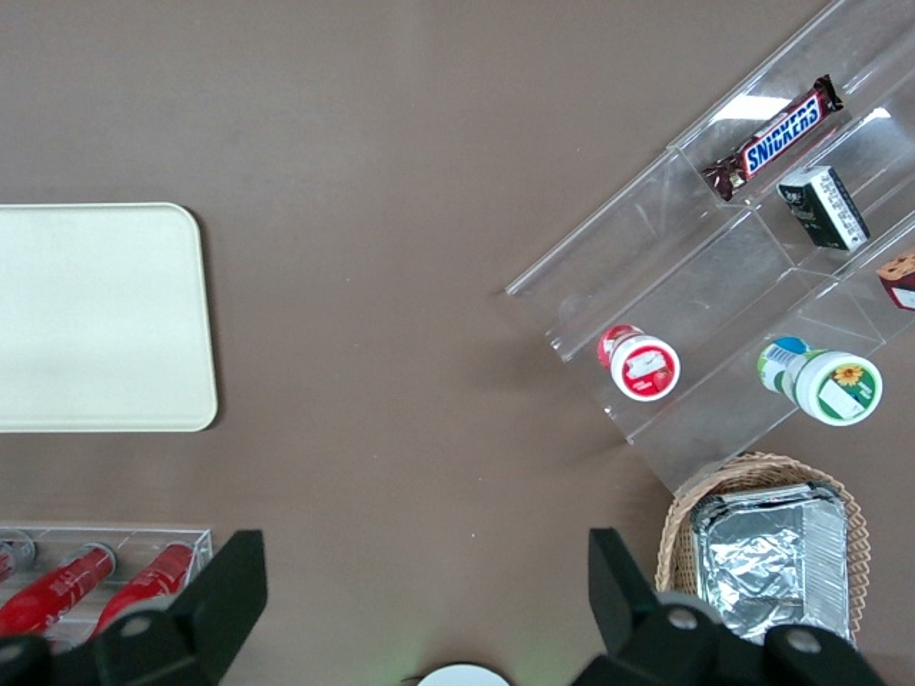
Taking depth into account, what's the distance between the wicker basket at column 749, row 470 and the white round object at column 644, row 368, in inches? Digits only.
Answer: 10.4
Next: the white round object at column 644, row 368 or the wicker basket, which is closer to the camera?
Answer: white round object
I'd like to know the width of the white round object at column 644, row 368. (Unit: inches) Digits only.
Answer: 2.0
